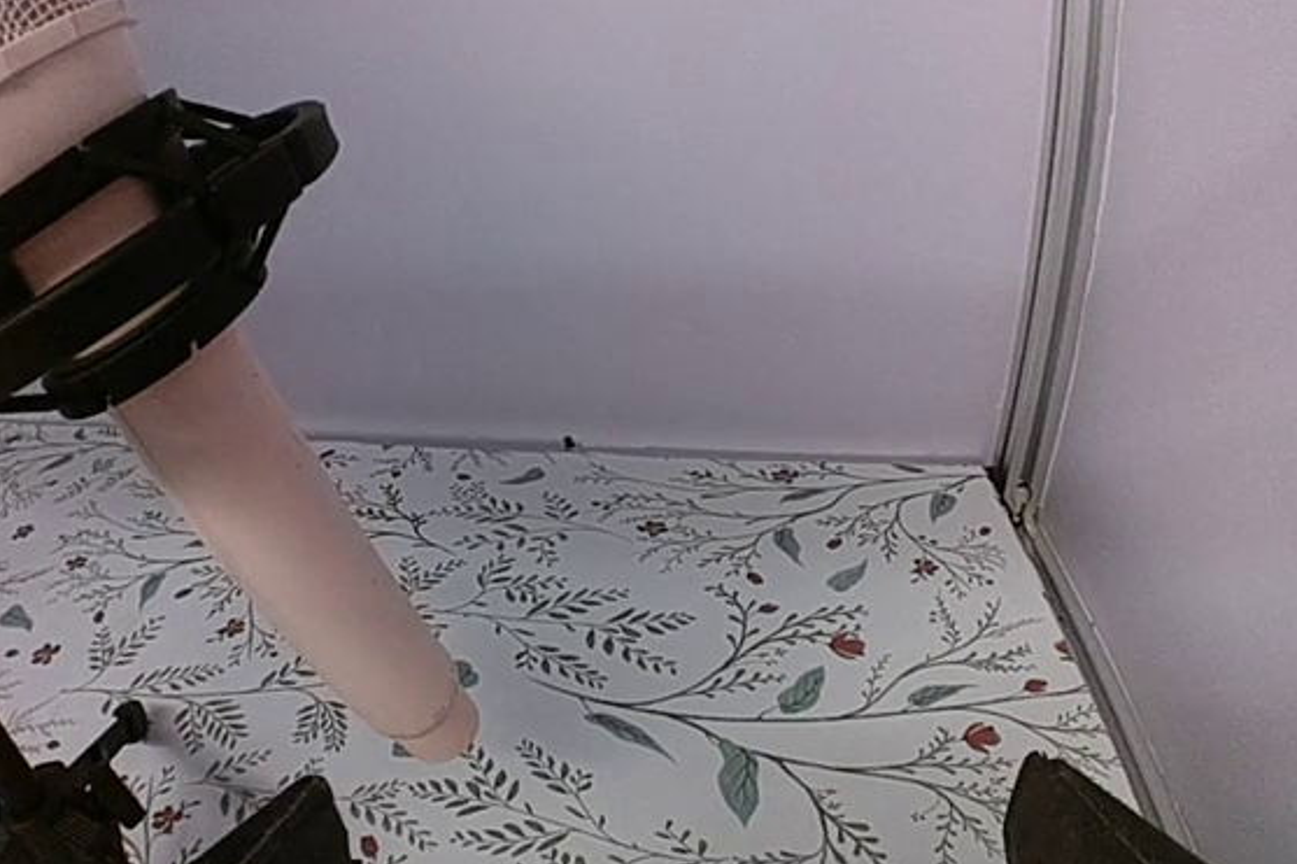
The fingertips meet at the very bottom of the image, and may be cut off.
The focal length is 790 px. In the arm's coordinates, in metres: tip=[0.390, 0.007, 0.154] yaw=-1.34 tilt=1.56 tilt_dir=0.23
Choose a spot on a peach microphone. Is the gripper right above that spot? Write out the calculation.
Peach microphone: pixel (273, 506)
Where the gripper would land: below the picture
Error right in the picture: about -0.082 m
Error up in the picture: about 0.065 m
Picture right, in the arm's axes = (cos(yaw), sin(yaw)) = (cos(-1.34), sin(-1.34)) = (0.229, -0.973)
Picture up, in the arm's axes = (-sin(yaw), cos(yaw)) = (0.973, 0.229)
Move = error right * picture right + error up * picture up = -0.082 * (0.229, -0.973) + 0.065 * (0.973, 0.229) = (0.044, 0.095) m
Goal = tip + move = (0.390, 0.007) + (0.044, 0.095) = (0.434, 0.102) m
Length of the move = sqrt(0.044^2 + 0.095^2) = 0.105 m
Lined up (within 0.02 m)? 0.105 >= 0.02, so no
